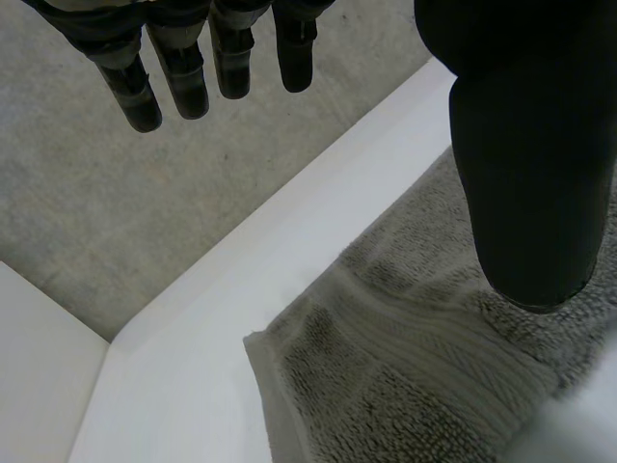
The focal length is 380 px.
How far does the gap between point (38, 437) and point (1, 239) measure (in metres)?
0.323

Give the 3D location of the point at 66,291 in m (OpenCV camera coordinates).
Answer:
(-0.396, 0.093, 0.610)

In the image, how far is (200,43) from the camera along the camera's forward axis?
582mm

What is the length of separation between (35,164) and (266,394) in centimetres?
52.5

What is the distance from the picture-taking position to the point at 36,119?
542 mm

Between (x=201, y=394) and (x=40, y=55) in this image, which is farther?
(x=40, y=55)

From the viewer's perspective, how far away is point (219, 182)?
64.5 cm

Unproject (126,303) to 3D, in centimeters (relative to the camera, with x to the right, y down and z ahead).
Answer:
(-31.3, 11.8, 64.4)

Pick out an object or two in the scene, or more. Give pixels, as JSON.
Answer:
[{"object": "towel", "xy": [385, 385]}]

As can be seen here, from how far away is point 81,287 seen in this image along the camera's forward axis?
0.616 m

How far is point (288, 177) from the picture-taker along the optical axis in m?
0.677

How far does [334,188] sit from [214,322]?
0.220 meters

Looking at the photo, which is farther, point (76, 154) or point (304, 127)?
point (304, 127)

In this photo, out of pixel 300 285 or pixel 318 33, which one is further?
pixel 318 33

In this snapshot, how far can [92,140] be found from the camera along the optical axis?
0.570 metres

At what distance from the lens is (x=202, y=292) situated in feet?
1.665

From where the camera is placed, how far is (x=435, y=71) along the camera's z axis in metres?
0.629

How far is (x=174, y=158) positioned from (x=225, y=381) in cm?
41.9
